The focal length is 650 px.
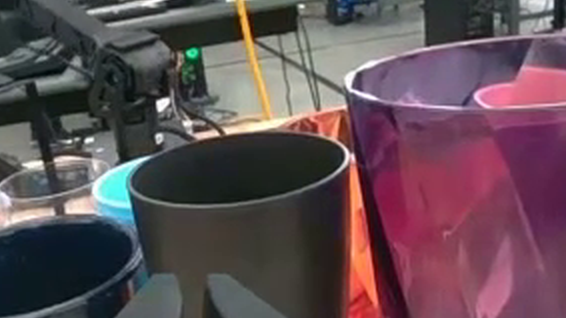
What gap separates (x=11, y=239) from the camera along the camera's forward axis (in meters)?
0.303

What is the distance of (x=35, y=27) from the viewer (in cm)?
75.8

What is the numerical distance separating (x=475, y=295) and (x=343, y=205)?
4.9 centimetres

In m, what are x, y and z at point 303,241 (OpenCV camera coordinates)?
(0.005, 0.026, 0.209)

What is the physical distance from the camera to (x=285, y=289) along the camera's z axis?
21.1 cm

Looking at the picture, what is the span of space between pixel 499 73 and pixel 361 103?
0.249 ft

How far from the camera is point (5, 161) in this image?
71.3cm

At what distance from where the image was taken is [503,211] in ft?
0.600

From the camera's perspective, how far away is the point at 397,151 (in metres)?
0.188

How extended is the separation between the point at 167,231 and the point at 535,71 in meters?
0.135

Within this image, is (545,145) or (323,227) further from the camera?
(323,227)

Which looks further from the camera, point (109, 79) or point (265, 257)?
point (109, 79)

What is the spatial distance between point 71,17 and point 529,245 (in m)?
0.655

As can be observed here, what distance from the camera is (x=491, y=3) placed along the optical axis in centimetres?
554.7

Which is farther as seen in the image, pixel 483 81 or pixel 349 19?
pixel 349 19

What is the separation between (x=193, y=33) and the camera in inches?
45.20

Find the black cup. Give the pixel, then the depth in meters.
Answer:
(243, 225), 0.201 meters

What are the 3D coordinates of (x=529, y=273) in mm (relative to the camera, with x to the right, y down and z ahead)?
(63, 31, 190)
